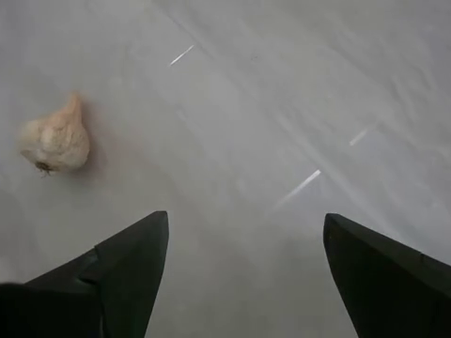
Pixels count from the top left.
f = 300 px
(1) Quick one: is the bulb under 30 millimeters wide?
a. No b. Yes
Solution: a.
